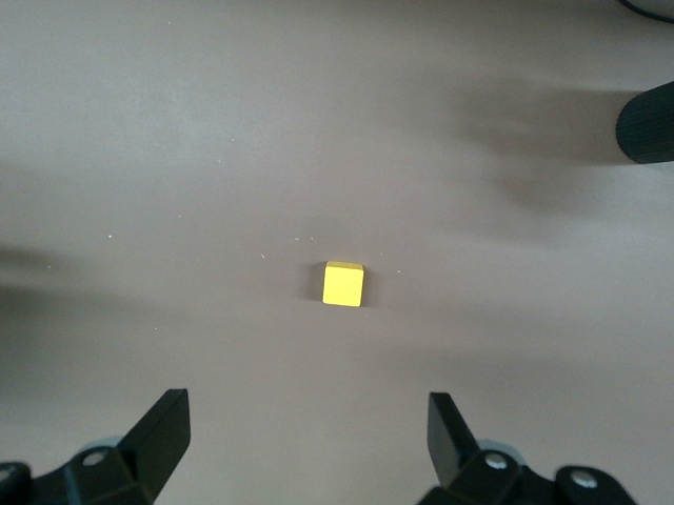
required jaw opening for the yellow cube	4.8 centimetres.
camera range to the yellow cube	53.7 centimetres.
